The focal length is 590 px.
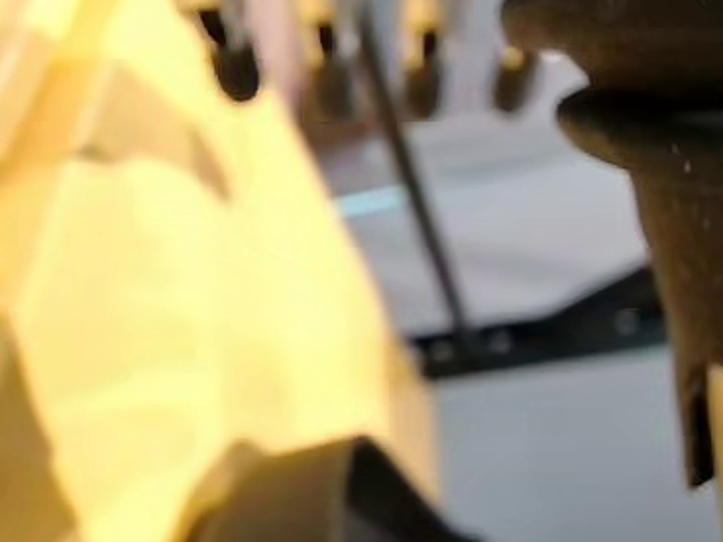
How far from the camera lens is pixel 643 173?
0.06 m

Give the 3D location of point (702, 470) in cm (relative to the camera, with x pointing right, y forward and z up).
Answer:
(3.8, 6.8, -2.2)

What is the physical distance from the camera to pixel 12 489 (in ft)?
0.34

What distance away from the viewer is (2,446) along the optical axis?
0.10 metres

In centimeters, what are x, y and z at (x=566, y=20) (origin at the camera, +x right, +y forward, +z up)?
(2.0, 5.5, 2.4)

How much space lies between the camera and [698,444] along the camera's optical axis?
0.07 metres

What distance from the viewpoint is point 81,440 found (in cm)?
12.3

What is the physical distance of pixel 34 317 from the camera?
11.4 cm

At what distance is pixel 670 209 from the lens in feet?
0.18

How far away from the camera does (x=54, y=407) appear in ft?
0.38

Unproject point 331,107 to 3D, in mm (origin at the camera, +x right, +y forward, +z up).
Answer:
(-7, 139, 39)

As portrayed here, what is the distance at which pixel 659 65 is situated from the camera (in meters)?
0.05
